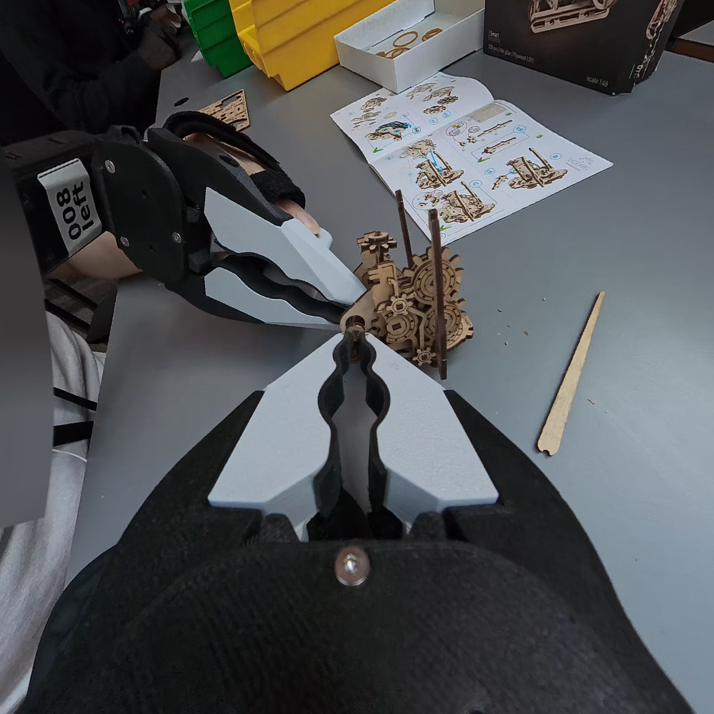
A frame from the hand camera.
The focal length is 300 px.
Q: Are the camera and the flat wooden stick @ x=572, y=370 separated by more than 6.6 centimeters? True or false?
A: true
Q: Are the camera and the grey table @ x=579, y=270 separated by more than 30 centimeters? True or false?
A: false
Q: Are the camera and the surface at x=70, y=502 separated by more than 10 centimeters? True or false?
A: true
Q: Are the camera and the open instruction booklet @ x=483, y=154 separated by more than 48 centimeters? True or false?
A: false
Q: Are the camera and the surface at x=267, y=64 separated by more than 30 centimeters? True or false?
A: true
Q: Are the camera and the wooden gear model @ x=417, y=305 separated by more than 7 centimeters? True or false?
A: true
